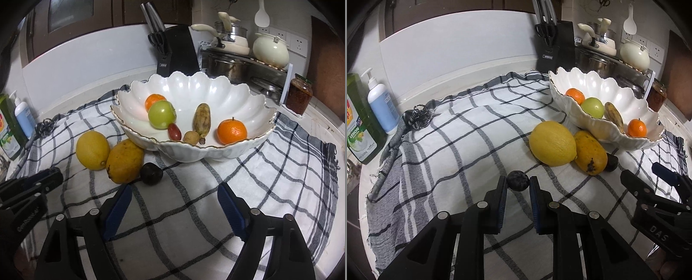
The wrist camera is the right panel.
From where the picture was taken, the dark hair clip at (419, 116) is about twenty-three centimetres away.
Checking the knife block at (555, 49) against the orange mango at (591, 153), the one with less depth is the orange mango.
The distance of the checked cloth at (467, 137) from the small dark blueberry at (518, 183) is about fourteen centimetres.
